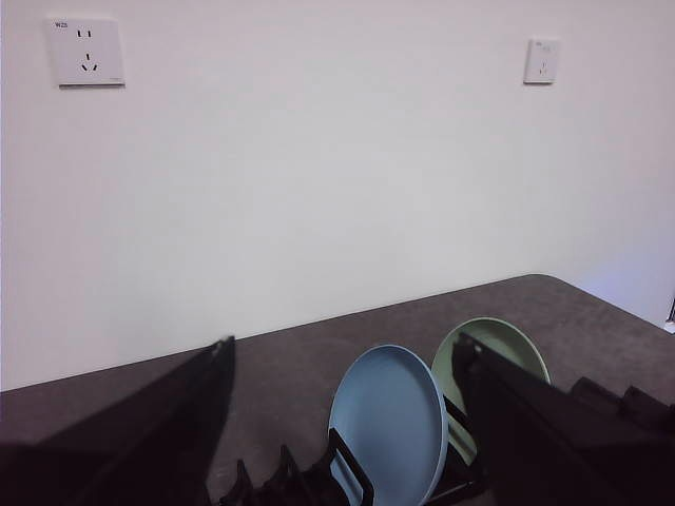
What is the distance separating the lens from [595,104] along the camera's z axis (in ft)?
3.634

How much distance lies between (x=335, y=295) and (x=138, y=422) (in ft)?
3.023

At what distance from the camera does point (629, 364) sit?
2.872 feet

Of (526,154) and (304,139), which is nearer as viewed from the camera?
(304,139)

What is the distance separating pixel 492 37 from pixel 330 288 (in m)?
0.586

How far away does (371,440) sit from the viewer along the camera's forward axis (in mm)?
605

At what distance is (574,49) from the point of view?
3.351ft

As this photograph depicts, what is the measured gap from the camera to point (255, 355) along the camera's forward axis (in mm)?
886

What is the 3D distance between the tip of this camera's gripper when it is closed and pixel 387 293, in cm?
94.0

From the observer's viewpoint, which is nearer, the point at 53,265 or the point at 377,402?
the point at 377,402

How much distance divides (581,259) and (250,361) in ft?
3.078

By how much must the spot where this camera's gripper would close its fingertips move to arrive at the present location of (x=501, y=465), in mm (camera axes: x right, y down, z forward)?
(34, 19, -28)

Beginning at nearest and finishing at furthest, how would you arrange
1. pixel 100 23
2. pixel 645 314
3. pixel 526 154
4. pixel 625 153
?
pixel 100 23 → pixel 526 154 → pixel 625 153 → pixel 645 314

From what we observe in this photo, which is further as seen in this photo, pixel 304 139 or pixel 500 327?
pixel 304 139

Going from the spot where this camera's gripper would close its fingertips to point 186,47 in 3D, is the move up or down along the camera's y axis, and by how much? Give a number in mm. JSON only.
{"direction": "up", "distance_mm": 333}

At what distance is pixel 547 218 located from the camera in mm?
1185

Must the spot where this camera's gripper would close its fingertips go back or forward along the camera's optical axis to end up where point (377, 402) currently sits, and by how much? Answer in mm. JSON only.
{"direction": "forward", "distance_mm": 484}

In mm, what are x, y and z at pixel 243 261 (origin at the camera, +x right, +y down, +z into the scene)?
(-190, 15, 884)

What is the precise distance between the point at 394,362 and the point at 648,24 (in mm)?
1027

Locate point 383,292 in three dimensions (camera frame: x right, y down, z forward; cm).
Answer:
(8.3, 8.6, 105.8)

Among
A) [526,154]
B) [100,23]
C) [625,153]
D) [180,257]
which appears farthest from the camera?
[625,153]

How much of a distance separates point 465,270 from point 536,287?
7.13 inches

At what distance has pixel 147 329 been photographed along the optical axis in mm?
852

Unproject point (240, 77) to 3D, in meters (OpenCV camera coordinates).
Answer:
(-0.166, -0.280, 0.762)

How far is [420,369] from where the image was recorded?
0.560 meters

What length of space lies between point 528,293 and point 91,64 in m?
0.977

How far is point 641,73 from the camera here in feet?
3.717
